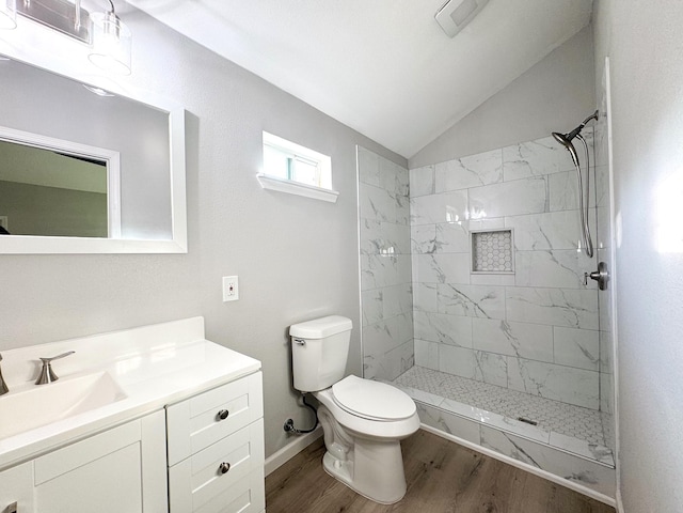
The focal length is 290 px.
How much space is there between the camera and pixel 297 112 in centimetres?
186

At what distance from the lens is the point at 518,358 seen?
233 cm

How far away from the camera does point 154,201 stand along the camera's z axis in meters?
1.25

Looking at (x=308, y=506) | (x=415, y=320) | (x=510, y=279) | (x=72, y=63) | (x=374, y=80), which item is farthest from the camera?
(x=415, y=320)

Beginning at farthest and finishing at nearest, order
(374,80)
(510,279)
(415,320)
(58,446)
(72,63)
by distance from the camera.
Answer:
(415,320) > (510,279) > (374,80) > (72,63) > (58,446)

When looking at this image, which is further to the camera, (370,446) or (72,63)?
(370,446)

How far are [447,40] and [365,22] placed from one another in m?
0.59

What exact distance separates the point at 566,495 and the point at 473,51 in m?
2.62

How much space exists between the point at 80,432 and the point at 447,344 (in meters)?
2.59

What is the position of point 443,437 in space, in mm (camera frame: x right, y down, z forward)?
(680, 1206, 1951)

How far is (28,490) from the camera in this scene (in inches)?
24.3

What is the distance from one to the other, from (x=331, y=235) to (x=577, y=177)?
1776mm

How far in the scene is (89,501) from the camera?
0.69 metres

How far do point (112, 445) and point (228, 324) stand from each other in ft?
2.53

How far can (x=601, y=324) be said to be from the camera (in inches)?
77.6

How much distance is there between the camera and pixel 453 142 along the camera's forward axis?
262 centimetres

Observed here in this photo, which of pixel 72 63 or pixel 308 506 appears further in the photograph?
pixel 308 506

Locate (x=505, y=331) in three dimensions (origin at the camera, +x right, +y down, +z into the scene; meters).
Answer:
(1.34, 0.62, 2.39)

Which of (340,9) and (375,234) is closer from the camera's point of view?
(340,9)

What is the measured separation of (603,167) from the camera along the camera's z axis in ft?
4.96

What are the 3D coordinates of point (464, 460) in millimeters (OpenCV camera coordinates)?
(735, 1212, 1744)

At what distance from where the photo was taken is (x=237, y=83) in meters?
1.55

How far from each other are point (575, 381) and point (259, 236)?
7.91ft
